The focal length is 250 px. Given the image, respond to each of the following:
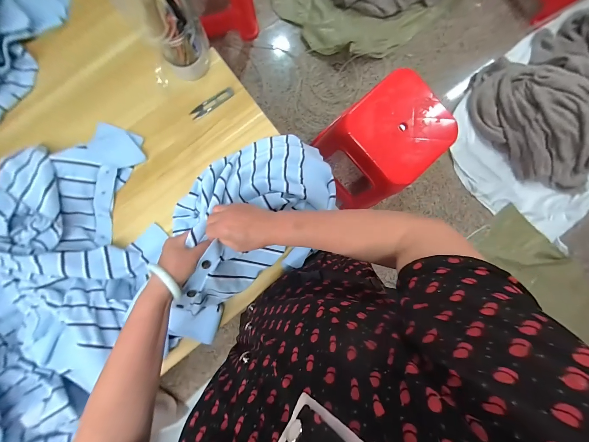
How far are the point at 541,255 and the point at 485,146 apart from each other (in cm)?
65.1

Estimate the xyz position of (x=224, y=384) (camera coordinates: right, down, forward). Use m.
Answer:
(-0.069, 0.160, 0.249)

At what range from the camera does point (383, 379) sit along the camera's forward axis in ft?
0.524

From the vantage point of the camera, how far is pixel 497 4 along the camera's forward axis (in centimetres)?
134.0

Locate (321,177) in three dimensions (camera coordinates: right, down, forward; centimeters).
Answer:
(5.7, -9.0, 52.7)

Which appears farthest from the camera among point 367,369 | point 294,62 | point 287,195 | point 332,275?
point 294,62

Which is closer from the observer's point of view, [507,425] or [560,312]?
[507,425]

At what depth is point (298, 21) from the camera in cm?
127.8

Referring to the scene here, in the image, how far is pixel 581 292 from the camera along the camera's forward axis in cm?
143.9

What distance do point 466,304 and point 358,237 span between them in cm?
14.9

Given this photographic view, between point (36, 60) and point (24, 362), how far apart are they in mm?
589

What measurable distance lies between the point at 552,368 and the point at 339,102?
4.492ft

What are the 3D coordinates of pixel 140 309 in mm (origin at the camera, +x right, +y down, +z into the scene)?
(-203, 117, 334)

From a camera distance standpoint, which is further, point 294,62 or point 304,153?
point 294,62

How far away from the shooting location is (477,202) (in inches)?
54.11

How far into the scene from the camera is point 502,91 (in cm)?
129.0

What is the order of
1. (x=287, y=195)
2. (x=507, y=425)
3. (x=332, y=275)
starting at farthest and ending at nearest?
1. (x=287, y=195)
2. (x=332, y=275)
3. (x=507, y=425)

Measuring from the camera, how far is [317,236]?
0.335 metres

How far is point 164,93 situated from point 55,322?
1.586ft

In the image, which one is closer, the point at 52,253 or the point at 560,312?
the point at 52,253

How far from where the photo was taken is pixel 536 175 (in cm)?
134.3

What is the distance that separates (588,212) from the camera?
1.433 metres

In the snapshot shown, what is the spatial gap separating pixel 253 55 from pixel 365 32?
56.2 cm
